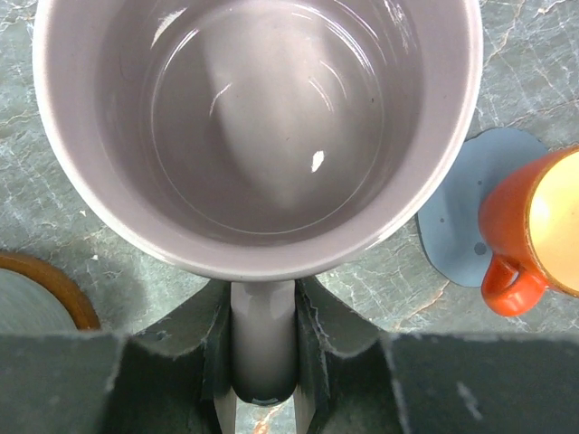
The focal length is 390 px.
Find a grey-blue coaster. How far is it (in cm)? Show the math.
Location: (504, 148)
Edges: (439, 269), (509, 129)
Size in the image = √((509 - 439)² + (269 - 129)²) = 157 px
Actual size ≈ 8.6 cm
Depth = focal length · actual size / size in the image = 390 · 8.6 / 157 = 21.4 cm
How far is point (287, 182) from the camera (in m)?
0.132
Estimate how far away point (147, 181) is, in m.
0.108
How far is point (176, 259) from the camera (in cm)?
8.4
